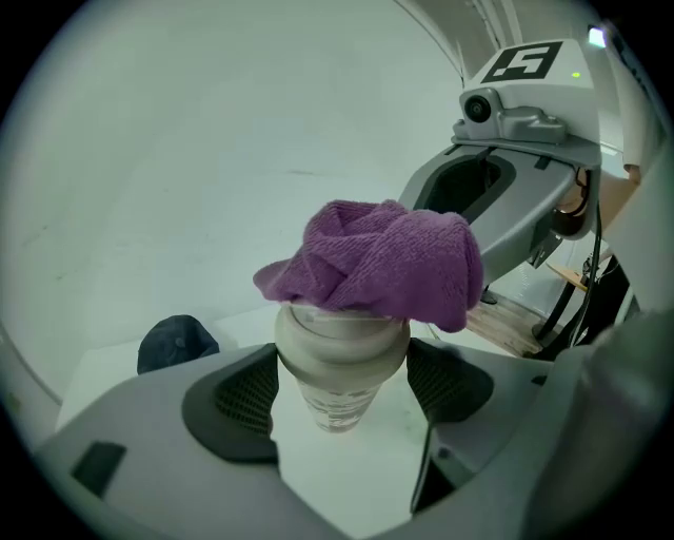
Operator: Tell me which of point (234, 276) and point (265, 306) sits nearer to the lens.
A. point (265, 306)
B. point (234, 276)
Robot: B
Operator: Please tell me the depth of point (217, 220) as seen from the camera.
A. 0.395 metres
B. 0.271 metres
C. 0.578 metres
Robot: B
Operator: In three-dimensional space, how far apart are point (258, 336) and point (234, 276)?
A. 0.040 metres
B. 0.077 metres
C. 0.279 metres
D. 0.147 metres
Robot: D
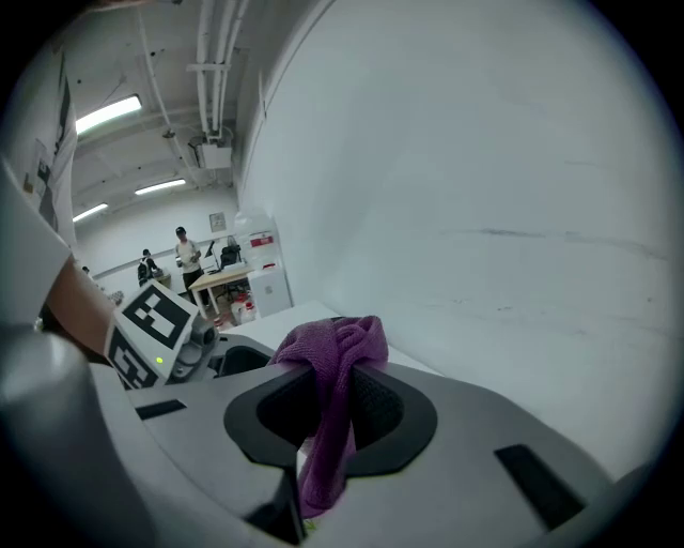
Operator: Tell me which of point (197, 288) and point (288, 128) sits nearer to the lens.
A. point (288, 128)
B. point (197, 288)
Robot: A
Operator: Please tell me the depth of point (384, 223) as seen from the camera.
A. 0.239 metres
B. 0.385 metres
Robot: B
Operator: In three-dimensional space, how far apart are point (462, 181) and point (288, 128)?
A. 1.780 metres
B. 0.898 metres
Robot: B
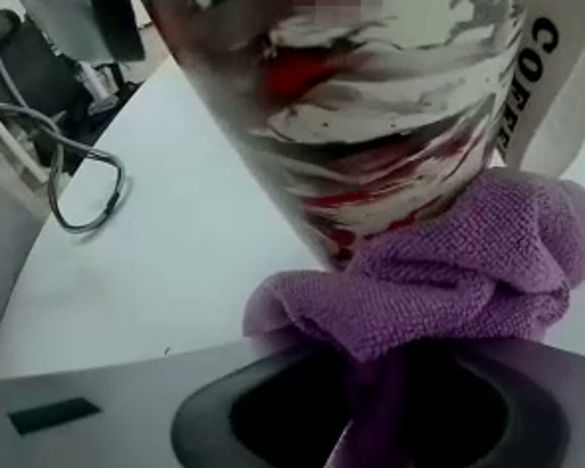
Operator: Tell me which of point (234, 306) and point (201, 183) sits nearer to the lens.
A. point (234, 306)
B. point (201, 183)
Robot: A
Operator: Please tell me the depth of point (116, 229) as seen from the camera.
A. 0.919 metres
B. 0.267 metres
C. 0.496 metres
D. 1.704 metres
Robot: B
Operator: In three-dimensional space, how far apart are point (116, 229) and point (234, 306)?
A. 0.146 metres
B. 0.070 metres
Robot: A
